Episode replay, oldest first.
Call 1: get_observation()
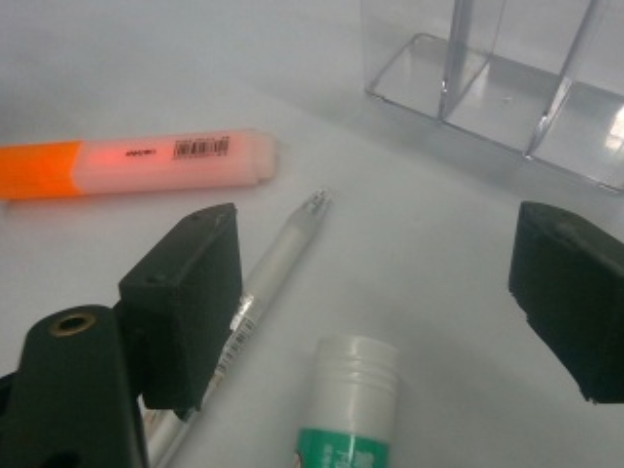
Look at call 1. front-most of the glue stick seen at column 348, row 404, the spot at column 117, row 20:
The glue stick seen at column 348, row 404
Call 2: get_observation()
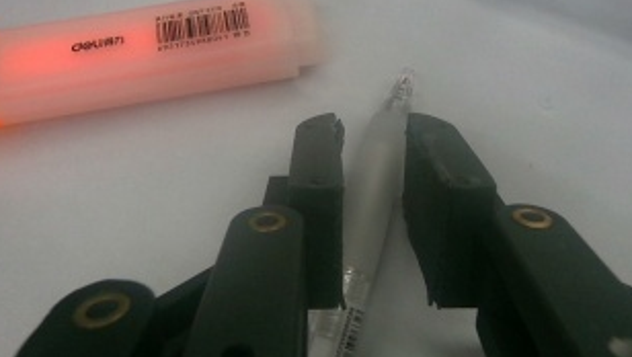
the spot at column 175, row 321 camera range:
6.3 cm
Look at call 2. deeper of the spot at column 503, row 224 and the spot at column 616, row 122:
The spot at column 616, row 122
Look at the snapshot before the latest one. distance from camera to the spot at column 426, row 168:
17.8 cm
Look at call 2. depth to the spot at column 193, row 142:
11.7 cm
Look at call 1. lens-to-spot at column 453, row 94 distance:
17.2 cm
